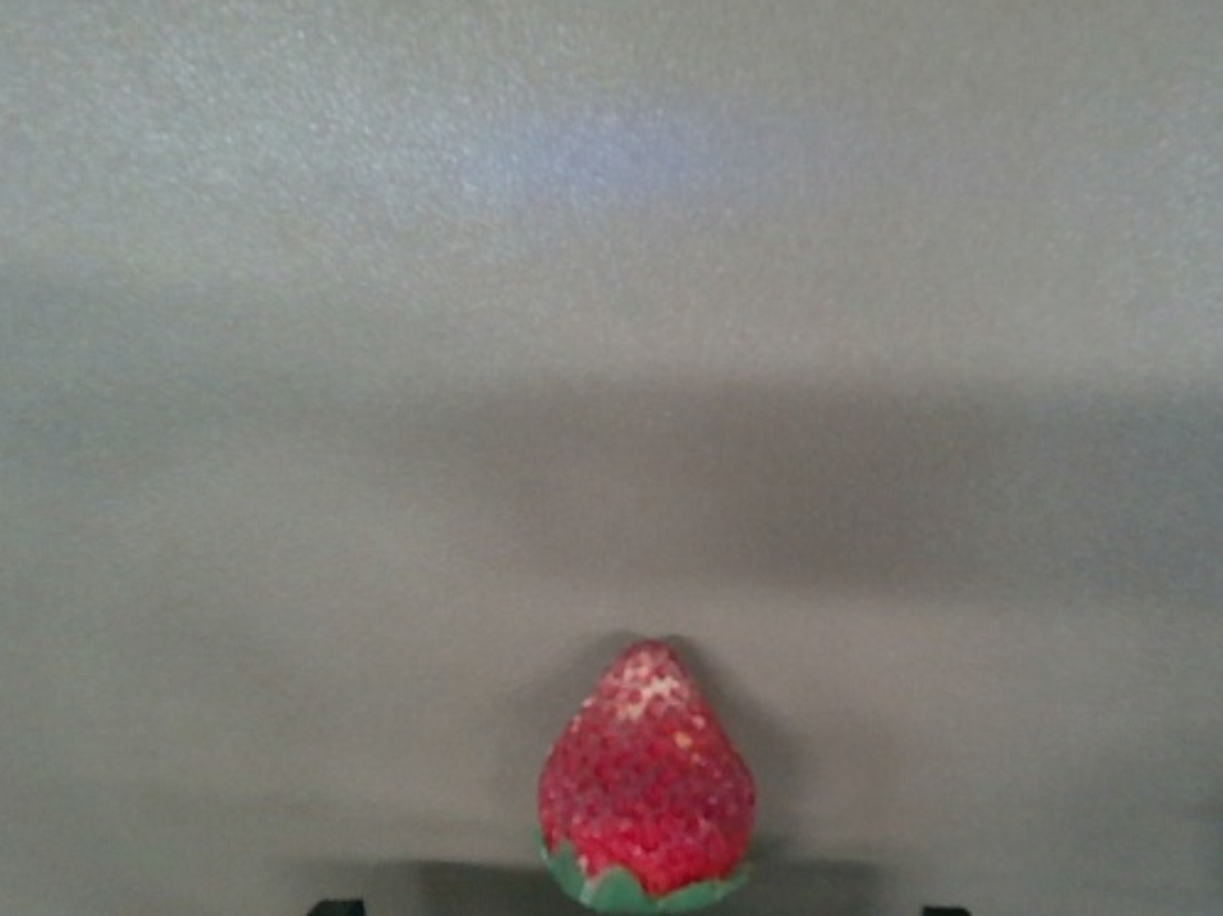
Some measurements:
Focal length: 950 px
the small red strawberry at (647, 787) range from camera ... 12.9cm.
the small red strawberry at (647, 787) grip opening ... 3.0cm.
